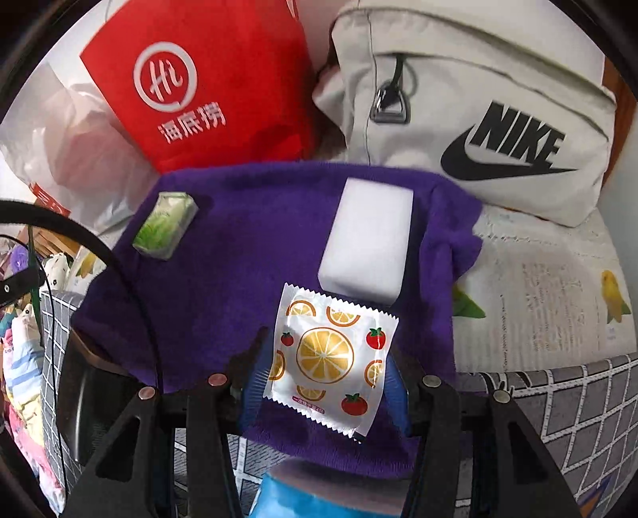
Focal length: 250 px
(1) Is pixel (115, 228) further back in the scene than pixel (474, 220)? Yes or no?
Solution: yes
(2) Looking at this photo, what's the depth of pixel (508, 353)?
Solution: 5.2 in
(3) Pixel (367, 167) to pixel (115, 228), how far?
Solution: 15.5 in
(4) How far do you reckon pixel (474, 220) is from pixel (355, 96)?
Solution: 5.8 in
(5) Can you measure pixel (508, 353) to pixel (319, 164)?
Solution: 8.4 in
